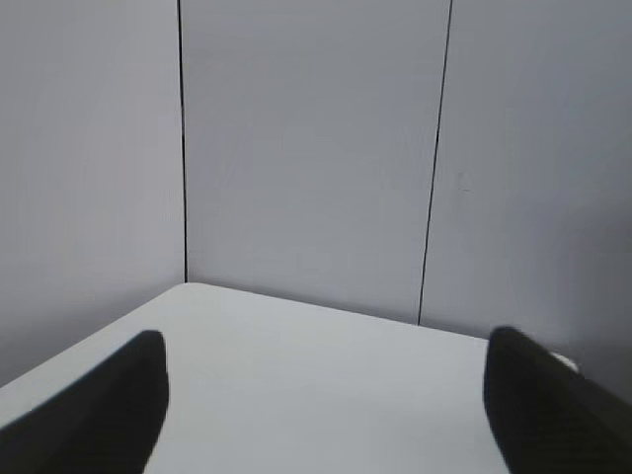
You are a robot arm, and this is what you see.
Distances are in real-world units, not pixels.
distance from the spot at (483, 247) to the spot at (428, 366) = 15.2 cm.
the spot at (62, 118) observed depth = 49.0 cm.
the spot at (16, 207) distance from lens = 45.5 cm.
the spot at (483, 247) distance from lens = 55.3 cm.
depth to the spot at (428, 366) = 49.6 cm.
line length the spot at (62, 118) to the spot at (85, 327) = 23.3 cm.
